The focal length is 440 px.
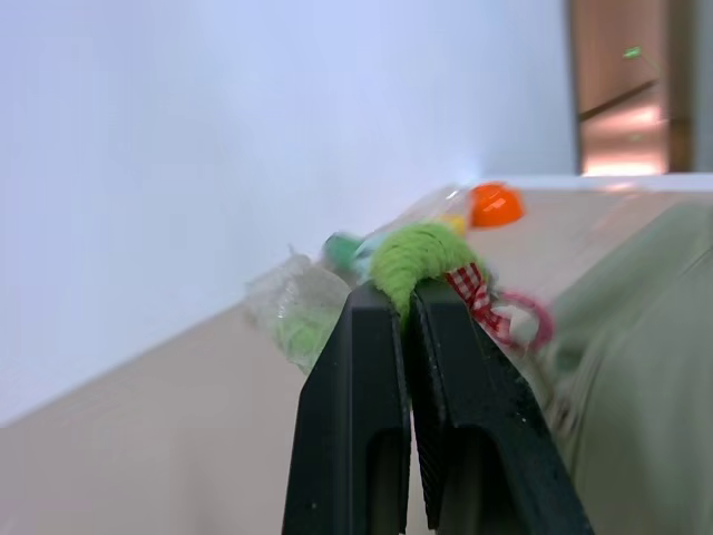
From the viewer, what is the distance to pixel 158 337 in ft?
2.135

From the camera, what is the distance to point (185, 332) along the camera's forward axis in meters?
0.649

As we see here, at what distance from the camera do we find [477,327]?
71mm

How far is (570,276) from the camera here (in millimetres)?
493

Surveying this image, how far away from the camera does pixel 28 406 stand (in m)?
0.565

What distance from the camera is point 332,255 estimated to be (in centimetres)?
68.7

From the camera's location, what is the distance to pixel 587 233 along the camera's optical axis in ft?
2.010

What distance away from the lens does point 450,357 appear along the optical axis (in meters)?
0.066

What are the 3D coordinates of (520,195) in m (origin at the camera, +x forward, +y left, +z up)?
(0.838, -0.308, 0.135)

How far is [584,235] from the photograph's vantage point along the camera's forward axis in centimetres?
60.6
